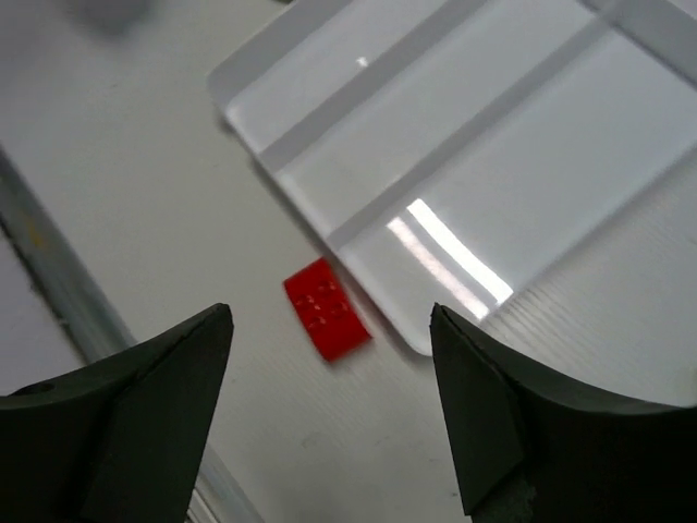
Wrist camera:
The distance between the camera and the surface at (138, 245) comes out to 337 mm.
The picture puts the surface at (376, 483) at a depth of 268 mm.
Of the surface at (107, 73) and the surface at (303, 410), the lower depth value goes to the surface at (303, 410).
